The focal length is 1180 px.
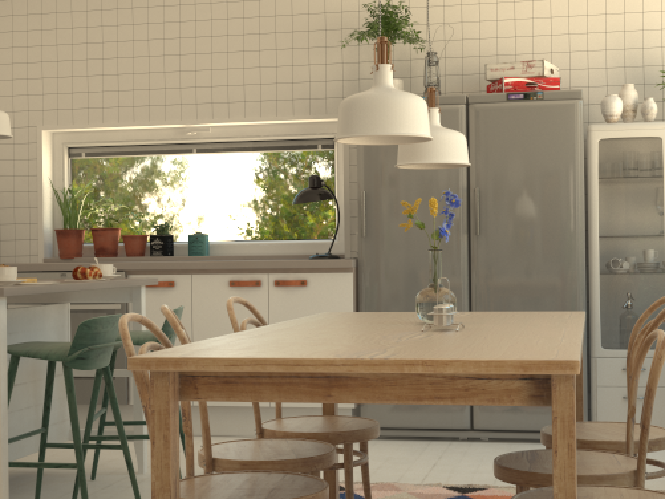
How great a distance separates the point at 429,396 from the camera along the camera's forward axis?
238 cm

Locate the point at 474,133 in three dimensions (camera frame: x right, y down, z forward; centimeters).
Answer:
(72, -59, 594)

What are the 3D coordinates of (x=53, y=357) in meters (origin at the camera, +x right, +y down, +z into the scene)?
(-0.96, 0.37, 4.05)

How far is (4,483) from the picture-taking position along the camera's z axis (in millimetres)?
3962

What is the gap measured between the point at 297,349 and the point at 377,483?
2475 mm

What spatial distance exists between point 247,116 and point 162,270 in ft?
3.53

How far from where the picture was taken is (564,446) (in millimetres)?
2267

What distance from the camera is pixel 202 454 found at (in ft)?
10.5

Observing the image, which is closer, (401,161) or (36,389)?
(401,161)

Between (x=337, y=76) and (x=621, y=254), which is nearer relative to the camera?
(x=621, y=254)

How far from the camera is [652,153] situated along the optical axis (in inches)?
229

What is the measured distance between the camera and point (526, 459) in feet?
10.1

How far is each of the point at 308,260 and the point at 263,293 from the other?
305 mm

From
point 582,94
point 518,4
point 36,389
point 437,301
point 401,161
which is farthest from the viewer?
point 518,4

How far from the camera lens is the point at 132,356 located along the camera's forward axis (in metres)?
2.63

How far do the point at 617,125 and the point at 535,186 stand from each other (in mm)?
506

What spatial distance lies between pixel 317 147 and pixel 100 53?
1.40 m

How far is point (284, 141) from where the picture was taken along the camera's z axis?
22.5 feet

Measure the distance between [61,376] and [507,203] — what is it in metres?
2.33

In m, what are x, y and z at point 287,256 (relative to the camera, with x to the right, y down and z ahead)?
(-0.26, 0.04, 6.67)

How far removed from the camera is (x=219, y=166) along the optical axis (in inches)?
274

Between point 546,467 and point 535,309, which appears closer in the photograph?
point 546,467

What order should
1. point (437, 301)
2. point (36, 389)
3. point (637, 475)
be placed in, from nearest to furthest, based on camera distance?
point (637, 475)
point (437, 301)
point (36, 389)
